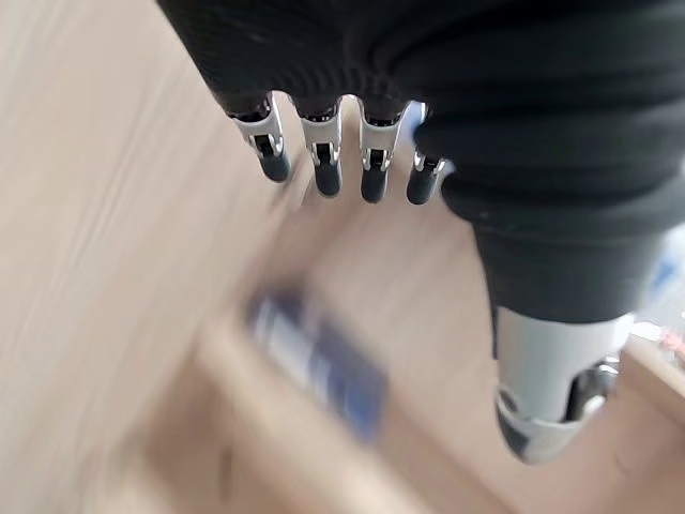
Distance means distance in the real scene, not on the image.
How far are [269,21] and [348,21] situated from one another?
0.02 meters

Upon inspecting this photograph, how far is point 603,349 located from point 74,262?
39.1cm

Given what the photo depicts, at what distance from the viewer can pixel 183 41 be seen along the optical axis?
0.242 ft

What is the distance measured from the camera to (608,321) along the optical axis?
0.198 ft

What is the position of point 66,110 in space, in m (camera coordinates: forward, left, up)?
(0.243, 0.204, 0.119)

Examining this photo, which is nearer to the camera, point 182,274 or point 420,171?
point 420,171

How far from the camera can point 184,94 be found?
0.28 meters

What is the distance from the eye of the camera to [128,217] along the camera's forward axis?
0.32 m

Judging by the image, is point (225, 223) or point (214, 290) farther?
point (214, 290)

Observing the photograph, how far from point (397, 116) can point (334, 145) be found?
3.7cm

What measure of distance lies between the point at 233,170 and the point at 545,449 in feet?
1.18

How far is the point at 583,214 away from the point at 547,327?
0.02 metres

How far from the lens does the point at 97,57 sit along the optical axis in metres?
0.23

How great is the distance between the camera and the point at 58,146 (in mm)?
252

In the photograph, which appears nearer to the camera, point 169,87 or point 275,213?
point 169,87

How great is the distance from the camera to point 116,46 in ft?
0.78

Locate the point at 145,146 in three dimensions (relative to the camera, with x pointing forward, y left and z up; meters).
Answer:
(0.290, 0.176, 0.111)

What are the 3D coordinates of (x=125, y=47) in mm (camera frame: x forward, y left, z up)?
(241, 160, 163)

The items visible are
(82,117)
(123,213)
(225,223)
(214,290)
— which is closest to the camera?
(82,117)

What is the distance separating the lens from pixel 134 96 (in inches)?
10.35

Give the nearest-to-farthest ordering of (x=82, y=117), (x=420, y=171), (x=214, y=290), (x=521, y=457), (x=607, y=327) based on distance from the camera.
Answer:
(x=607, y=327) → (x=521, y=457) → (x=420, y=171) → (x=82, y=117) → (x=214, y=290)

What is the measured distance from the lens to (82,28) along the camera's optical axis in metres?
0.22

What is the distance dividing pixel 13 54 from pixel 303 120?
21.1 cm
